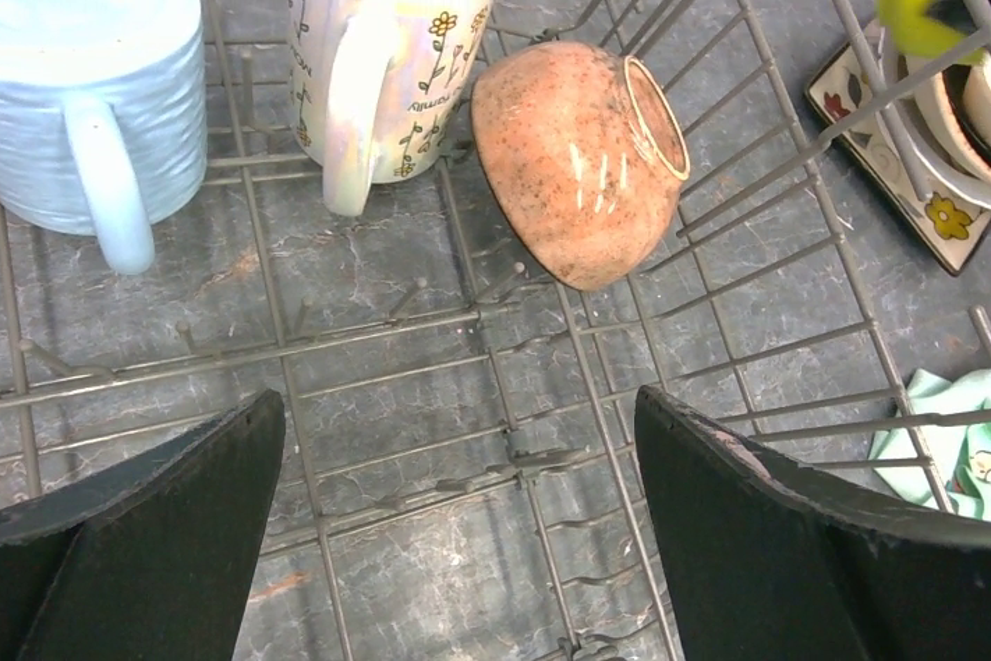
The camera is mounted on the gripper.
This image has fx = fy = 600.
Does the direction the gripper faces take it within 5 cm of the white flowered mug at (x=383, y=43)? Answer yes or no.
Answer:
yes
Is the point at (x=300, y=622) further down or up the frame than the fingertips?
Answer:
down
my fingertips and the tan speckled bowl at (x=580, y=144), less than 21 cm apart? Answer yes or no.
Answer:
yes
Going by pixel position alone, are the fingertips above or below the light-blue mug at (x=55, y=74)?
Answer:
below
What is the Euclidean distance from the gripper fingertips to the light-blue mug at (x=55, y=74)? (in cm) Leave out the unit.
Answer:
17
